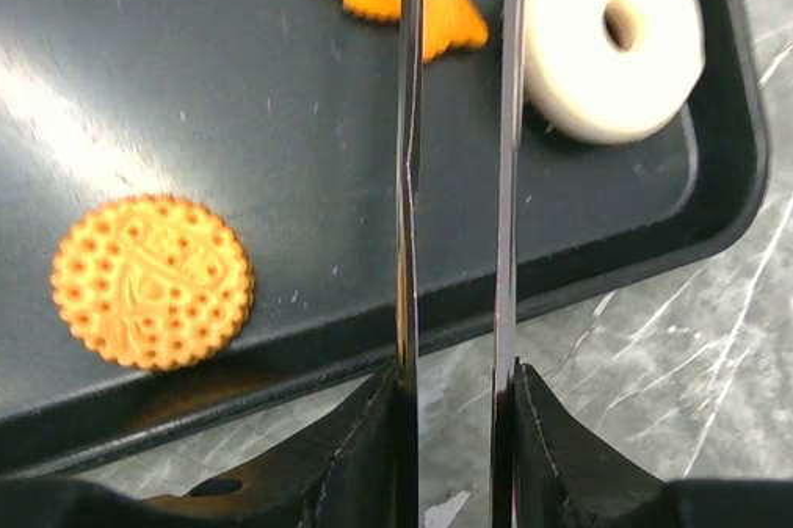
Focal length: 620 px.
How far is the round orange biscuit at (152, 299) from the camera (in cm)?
16.6
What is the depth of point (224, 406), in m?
0.16
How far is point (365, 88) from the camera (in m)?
0.19
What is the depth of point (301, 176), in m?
0.19
